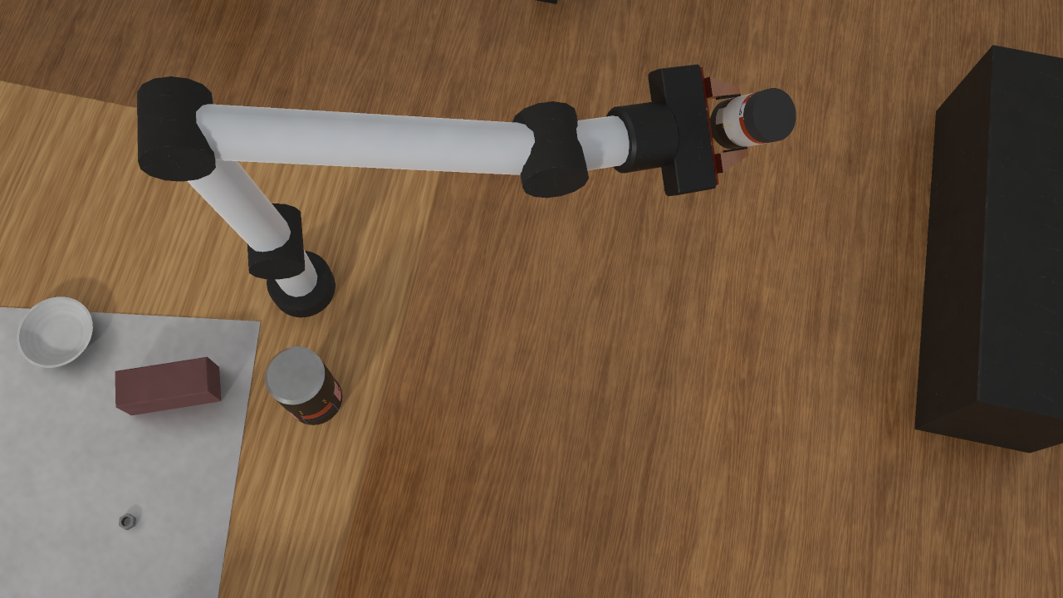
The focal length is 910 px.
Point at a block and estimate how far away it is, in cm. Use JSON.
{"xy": [167, 386], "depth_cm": 105.7}
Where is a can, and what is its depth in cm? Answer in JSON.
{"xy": [303, 385], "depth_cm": 99.0}
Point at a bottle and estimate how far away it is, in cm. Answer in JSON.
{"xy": [753, 119], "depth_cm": 85.4}
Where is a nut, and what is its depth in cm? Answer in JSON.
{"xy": [124, 518], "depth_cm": 105.0}
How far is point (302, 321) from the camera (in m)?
1.141
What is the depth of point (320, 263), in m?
1.130
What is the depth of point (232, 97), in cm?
226.1
